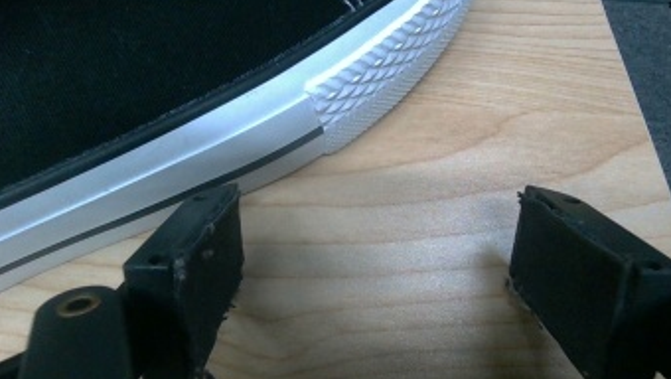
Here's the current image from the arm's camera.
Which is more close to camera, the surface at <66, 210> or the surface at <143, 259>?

the surface at <143, 259>

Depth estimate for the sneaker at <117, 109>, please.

87 mm

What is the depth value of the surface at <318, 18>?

104 mm

